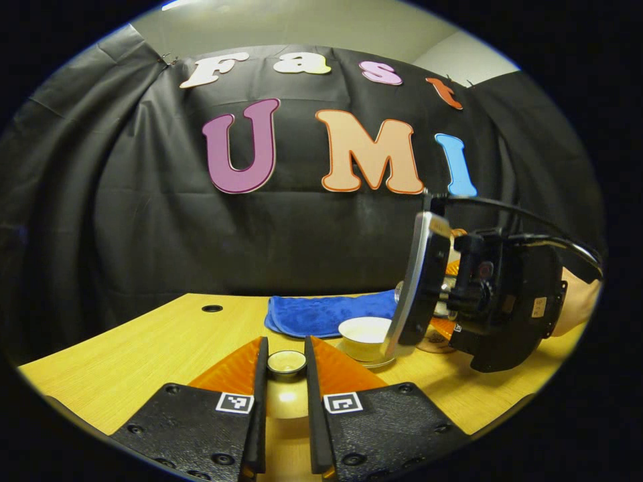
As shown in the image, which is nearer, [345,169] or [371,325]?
[371,325]

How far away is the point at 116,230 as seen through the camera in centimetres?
40.5

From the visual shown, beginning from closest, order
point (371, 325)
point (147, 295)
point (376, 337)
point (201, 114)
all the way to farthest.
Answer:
1. point (376, 337)
2. point (371, 325)
3. point (147, 295)
4. point (201, 114)

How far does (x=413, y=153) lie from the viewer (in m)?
0.618

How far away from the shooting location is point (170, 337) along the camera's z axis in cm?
26.5

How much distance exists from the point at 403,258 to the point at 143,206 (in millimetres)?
829

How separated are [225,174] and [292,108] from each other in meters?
0.333

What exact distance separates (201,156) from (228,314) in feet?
1.777

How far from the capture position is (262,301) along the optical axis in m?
0.552

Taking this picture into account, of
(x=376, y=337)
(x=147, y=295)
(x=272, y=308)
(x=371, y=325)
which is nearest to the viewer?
(x=376, y=337)

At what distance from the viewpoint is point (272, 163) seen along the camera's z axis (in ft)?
1.646

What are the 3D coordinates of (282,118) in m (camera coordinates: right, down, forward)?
(-0.103, -0.439, 0.563)

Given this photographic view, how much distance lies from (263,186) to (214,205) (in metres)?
0.162

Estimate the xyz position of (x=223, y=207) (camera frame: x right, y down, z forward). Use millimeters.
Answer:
(-285, -113, 574)

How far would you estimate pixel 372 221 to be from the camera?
0.615 m

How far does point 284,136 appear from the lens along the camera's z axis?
56.5cm

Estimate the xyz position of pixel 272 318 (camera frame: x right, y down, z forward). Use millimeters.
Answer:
(-87, 166, 372)

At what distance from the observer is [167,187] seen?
528mm

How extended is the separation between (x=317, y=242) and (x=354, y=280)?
0.175m

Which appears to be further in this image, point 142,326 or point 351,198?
point 351,198

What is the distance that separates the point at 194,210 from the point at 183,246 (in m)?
0.132

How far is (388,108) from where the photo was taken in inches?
24.10

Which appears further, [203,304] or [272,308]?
[203,304]
